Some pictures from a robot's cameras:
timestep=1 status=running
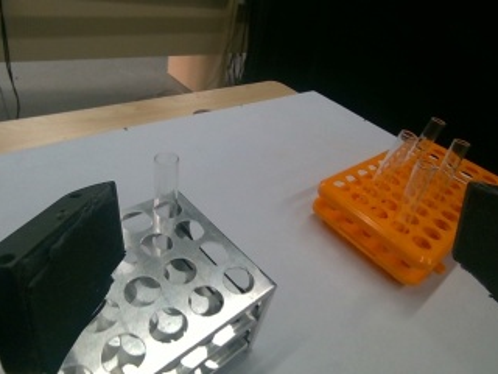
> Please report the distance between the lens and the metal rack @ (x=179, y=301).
17.5 centimeters.
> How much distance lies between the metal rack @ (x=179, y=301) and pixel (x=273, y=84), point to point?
61.7 centimeters.
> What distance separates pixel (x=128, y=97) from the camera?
196.4 centimeters.
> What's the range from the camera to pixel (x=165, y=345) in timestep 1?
15.7 centimeters.
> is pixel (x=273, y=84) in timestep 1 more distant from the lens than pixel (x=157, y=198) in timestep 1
Yep.
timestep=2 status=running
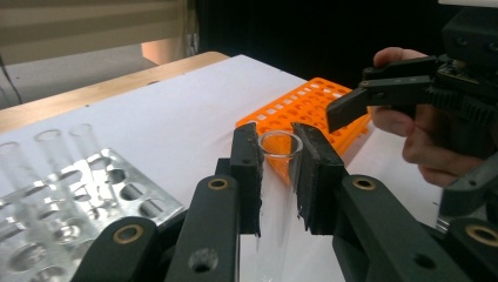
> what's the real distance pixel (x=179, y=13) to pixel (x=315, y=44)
108.2 centimeters.
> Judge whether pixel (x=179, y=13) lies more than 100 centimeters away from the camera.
Yep.
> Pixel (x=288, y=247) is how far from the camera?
25.7 centimeters.
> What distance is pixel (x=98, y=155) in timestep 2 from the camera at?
22.0 centimeters.
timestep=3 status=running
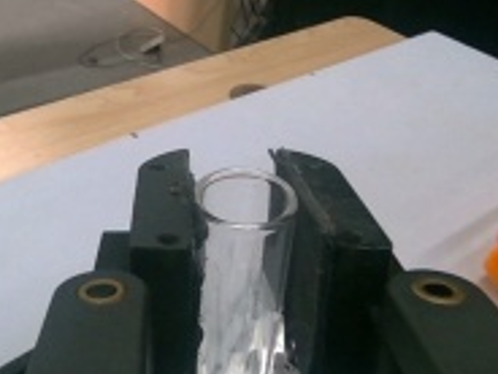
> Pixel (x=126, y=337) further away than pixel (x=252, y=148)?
Nope.
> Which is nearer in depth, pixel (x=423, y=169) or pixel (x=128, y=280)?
Pixel (x=128, y=280).
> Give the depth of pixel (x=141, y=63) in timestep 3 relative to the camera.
195.4 centimeters.
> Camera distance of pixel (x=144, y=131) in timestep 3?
45.1 centimeters.
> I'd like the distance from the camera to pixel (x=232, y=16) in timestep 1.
176.5 centimeters.
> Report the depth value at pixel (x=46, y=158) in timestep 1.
35.7 centimeters.
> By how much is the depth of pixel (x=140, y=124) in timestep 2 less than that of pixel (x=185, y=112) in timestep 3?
12.7 centimeters.
